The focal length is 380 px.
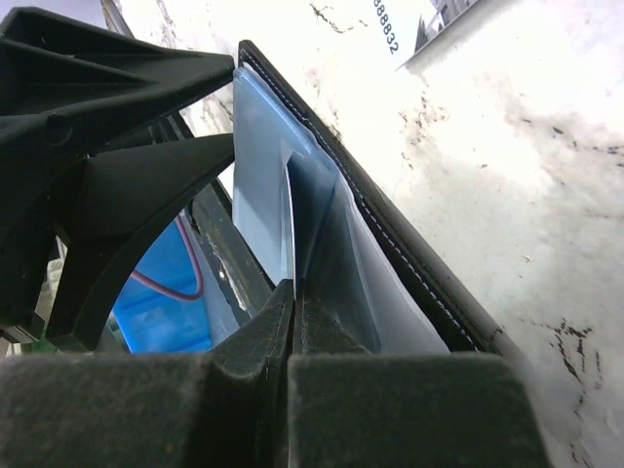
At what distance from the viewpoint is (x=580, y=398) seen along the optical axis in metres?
0.078

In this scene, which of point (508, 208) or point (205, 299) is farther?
point (205, 299)

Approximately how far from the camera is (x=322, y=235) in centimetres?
14.3

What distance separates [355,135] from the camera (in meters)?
0.119

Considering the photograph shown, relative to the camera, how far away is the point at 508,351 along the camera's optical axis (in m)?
0.092

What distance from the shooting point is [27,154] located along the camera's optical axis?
11.0 cm

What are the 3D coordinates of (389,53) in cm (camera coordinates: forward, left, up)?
(8.7, -1.7, 4.2)

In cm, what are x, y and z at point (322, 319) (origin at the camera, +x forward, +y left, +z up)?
(9.9, -0.2, -2.1)

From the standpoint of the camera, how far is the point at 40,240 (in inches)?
5.71

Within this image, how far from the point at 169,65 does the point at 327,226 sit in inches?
3.67

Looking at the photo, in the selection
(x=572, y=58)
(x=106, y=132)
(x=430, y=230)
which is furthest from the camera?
(x=106, y=132)

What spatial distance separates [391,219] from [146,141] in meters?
0.366

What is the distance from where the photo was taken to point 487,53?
0.240ft

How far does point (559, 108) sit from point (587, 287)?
0.108 ft

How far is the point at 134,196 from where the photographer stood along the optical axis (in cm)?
17.7

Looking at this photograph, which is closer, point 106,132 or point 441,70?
point 441,70

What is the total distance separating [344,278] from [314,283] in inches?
0.75
